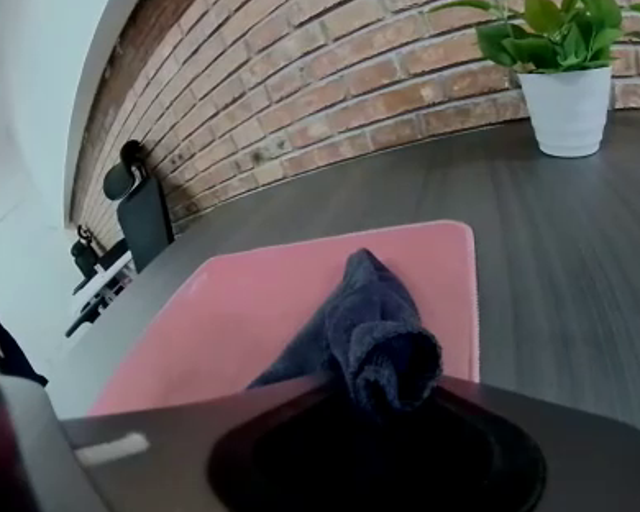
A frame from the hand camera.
The spot at pixel (591, 371) lies at roughly 2.4 in from the camera.
Between the spot at pixel (205, 89) and the spot at pixel (568, 255), the distance is 31.7 in.
The additional distance from the camera to the spot at pixel (427, 137), beyond the spot at pixel (498, 114), is 3.7 in.
